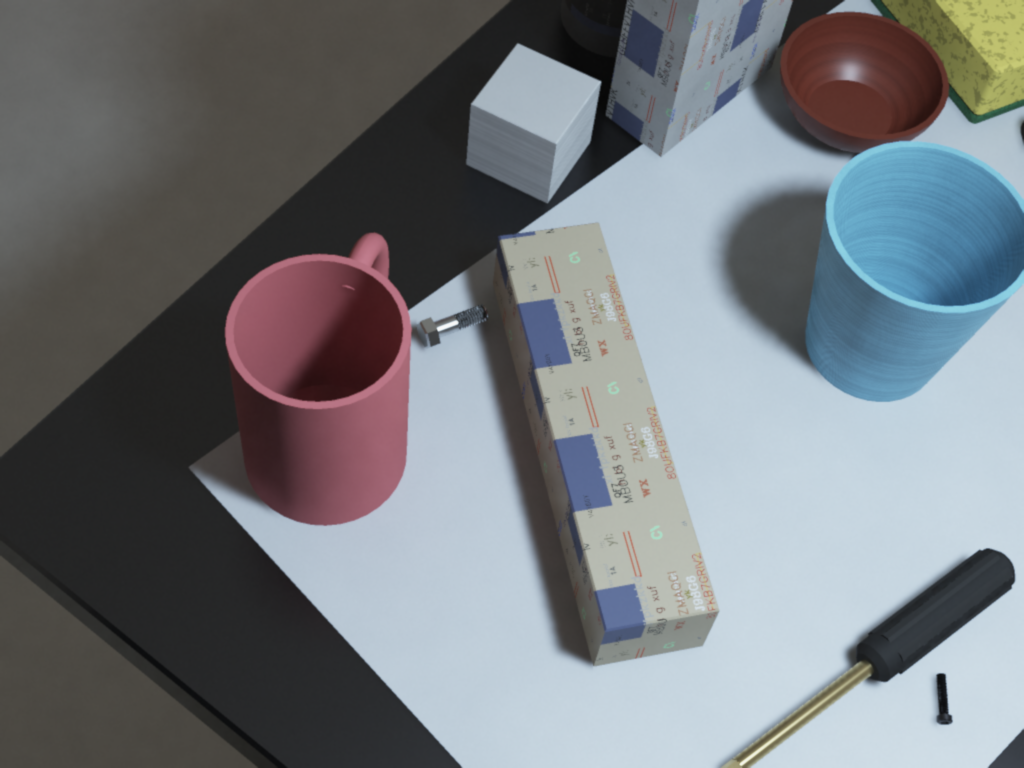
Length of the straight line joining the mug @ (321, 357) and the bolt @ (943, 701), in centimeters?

Just about 29.0 centimeters.

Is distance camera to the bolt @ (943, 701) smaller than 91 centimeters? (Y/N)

Y.

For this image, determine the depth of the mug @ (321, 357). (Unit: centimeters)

Depth: 65.8 centimeters.

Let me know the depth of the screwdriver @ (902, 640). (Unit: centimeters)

I'd estimate 61.9 centimeters.

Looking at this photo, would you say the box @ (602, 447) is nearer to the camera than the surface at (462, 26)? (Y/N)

Y.

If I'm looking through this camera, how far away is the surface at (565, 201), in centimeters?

I'd estimate 74.5 centimeters.

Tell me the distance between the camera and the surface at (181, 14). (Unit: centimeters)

Roughly 183.6 centimeters.

